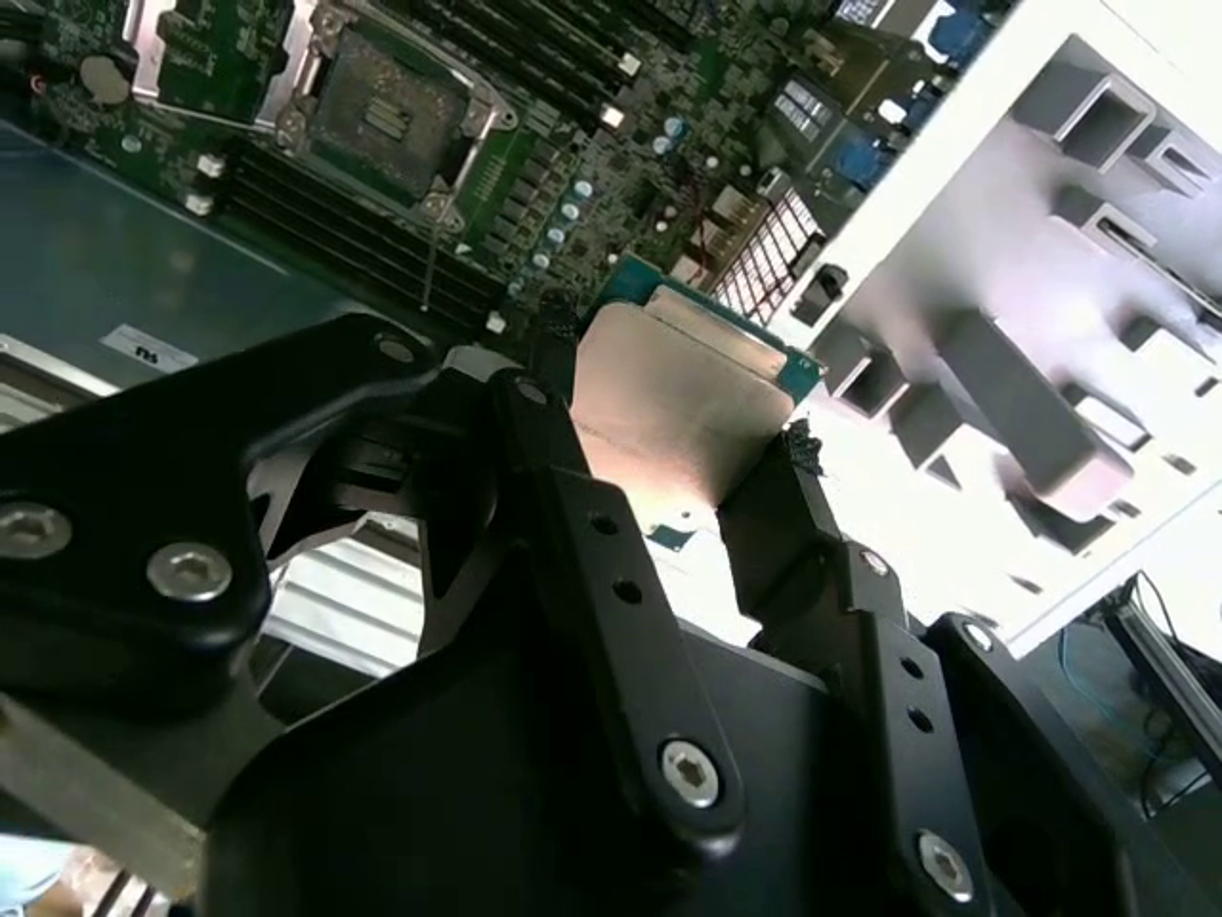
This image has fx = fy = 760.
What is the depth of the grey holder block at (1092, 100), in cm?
32.8
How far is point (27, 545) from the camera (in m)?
0.058
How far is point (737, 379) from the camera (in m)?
0.138
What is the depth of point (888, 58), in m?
0.230
